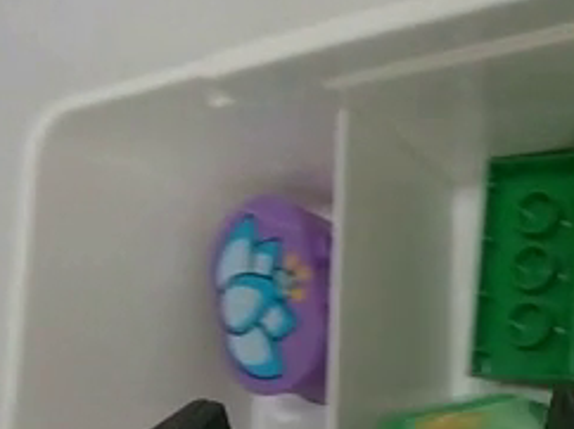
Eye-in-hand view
Is a small rightward camera yaw a good way to centre the green lego at (x=523, y=318)?
yes
After spinning the image a full circle, would the green lego at (x=523, y=318) lie right or left of centre?
right
